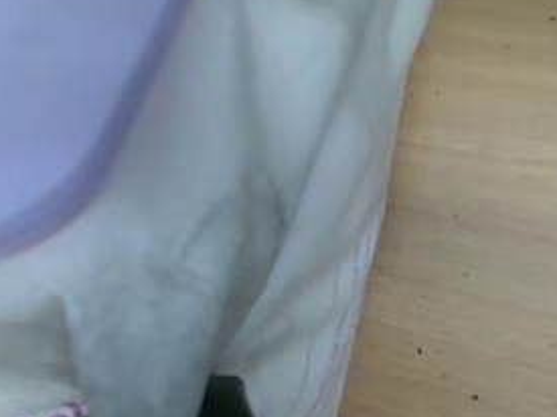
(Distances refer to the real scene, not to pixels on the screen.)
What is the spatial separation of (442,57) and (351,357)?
0.092 meters

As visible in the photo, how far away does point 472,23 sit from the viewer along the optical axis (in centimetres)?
22.8

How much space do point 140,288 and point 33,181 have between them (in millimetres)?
19

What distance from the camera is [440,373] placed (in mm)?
178

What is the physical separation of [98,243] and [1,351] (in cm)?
2.3

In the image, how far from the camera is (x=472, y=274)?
190 mm

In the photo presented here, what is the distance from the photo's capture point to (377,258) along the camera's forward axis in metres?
0.193

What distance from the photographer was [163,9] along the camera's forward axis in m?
0.106

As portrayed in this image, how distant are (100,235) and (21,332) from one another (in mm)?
17

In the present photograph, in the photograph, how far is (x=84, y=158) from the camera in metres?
0.089

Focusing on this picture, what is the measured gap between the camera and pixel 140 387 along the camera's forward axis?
0.095 metres

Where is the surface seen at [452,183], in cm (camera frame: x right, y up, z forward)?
(4.4, 0.6, 20.3)

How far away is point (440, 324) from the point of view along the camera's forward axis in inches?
7.24

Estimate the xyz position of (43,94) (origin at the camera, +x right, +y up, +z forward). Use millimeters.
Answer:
(-29, 14, 98)

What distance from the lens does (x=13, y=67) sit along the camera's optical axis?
103mm

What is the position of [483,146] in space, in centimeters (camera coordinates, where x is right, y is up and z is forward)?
(5.3, 1.6, 20.8)
